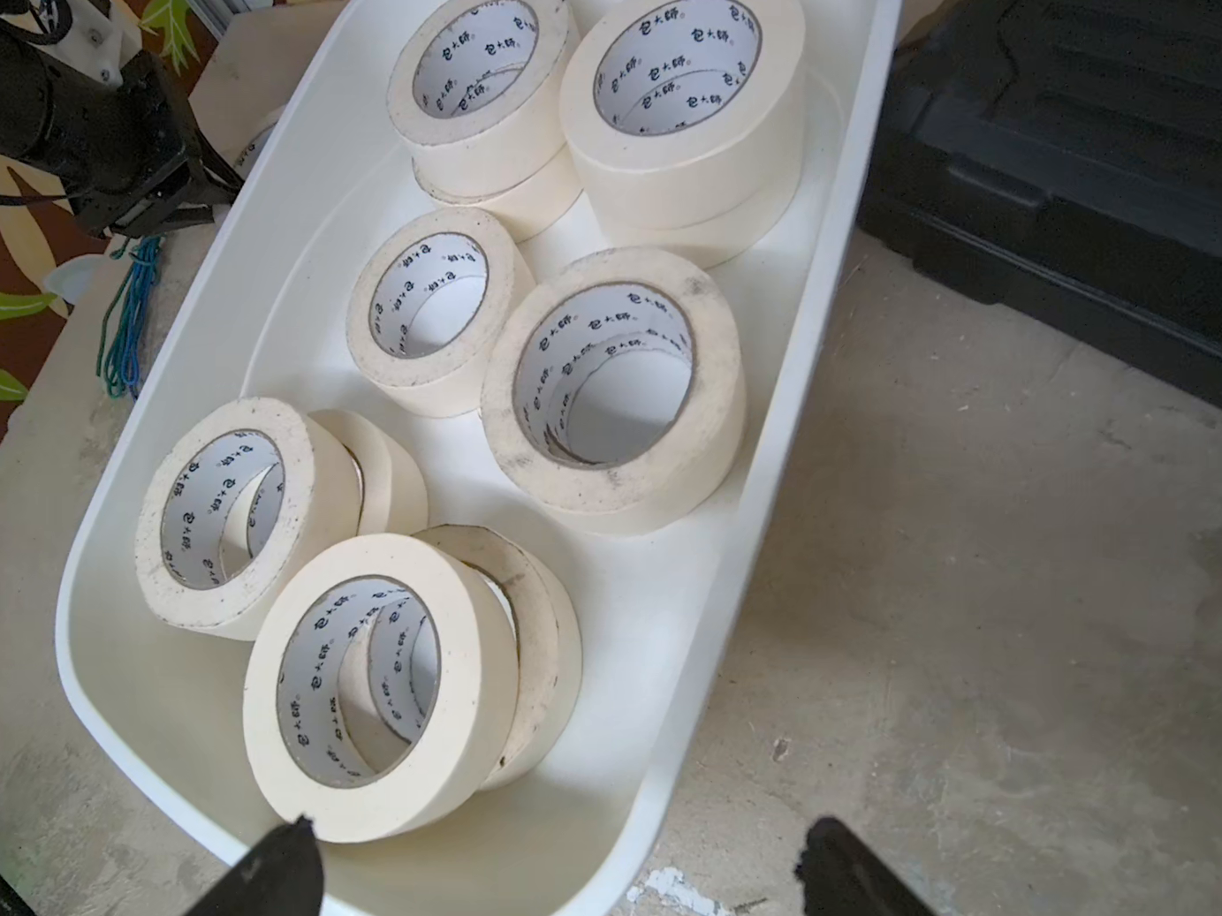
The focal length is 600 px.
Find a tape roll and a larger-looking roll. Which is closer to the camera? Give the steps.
Tape roll: pixel (617, 471), depth ≈ 23.4 cm
Larger-looking roll: pixel (381, 578), depth ≈ 25.8 cm
Comparison: 23.4 < 25.8
Closer to the camera: tape roll
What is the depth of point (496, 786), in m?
0.27
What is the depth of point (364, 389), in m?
0.39
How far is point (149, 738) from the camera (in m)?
0.27
